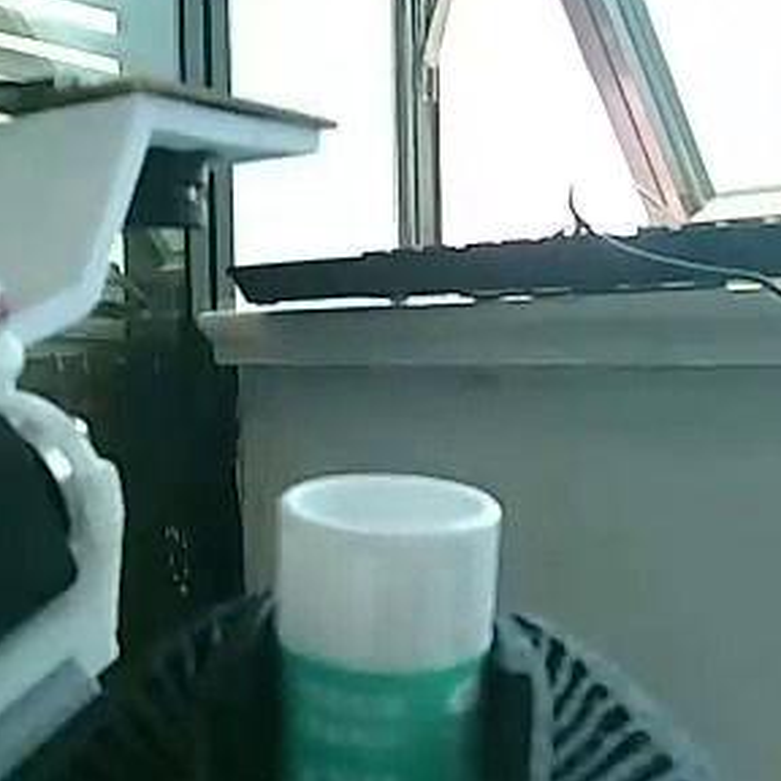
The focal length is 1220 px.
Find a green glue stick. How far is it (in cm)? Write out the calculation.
Location: (386, 606)
Edges: (282, 758), (474, 765)
Size in the image = sqrt((474 - 282)**2 + (765 - 758)**2) = 192 px
Actual size ~ 1.8 cm
Distance = focal length * actual size / size in the image = 1220 * 1.8 / 192 = 11.4 cm
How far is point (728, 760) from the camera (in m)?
0.507
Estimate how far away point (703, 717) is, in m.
0.514
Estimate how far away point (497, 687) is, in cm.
11.8
